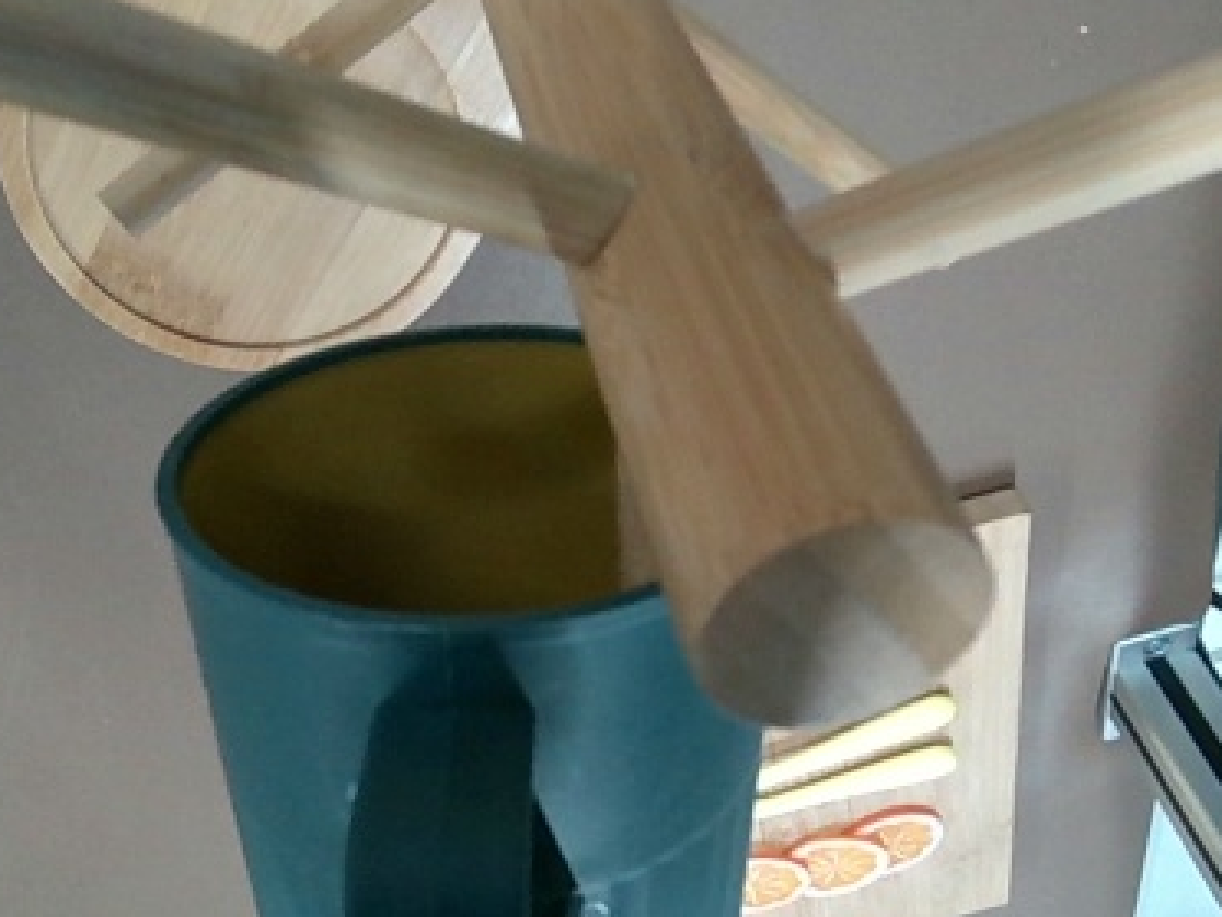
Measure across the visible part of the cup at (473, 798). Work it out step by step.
Real span ≈ 6.6 cm
Opposite edges: (243, 853), (758, 730)
Span in pixels = √((758 − 243)² + (853 − 730)²) = 529 px
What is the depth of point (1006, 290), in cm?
44.3
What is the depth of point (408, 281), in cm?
39.2
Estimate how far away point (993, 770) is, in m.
0.630
